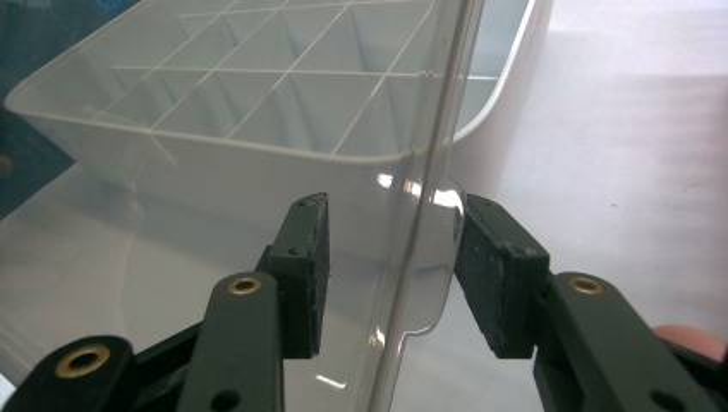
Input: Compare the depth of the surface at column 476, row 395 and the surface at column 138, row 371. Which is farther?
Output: The surface at column 476, row 395.
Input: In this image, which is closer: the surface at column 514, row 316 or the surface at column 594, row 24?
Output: The surface at column 514, row 316.
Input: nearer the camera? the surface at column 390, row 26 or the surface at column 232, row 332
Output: The surface at column 232, row 332.
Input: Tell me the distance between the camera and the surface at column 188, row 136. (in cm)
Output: 15.1 centimetres.
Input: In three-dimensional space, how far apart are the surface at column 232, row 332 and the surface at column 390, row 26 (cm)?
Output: 23.7 centimetres.
